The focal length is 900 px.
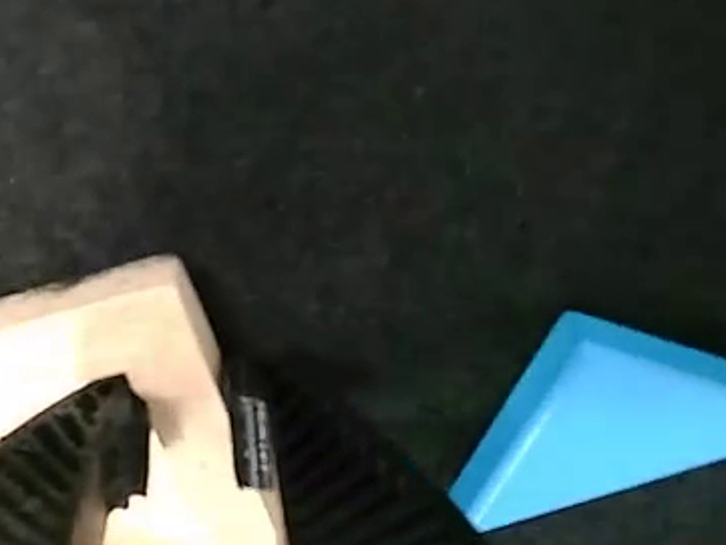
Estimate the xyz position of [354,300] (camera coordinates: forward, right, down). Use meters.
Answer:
(0.111, -0.001, 0.003)

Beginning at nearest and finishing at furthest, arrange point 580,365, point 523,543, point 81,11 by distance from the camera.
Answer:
point 81,11 → point 580,365 → point 523,543

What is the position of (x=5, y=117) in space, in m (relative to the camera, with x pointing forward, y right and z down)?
(0.095, -0.039, -0.017)

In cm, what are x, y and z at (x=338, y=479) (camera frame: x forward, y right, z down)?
(10.3, -0.3, 2.4)

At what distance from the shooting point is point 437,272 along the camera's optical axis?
110mm

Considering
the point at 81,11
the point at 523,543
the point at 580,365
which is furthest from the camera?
the point at 523,543

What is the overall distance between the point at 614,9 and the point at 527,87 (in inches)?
0.44

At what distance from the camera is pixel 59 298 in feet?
0.355

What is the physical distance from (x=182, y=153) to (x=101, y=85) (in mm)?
11

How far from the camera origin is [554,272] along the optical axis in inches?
4.38

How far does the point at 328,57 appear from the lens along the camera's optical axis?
0.310 feet

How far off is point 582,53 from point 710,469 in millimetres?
65

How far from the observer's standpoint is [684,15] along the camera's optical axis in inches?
3.77

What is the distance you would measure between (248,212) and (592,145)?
39 millimetres

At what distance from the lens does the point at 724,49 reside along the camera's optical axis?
9.8cm

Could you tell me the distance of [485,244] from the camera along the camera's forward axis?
0.108 meters

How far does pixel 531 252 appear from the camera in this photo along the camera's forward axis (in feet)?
0.359

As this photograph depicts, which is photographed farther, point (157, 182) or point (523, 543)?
point (523, 543)

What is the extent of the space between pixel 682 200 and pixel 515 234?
0.061ft

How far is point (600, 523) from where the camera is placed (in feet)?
0.444

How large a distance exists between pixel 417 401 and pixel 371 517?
27 millimetres
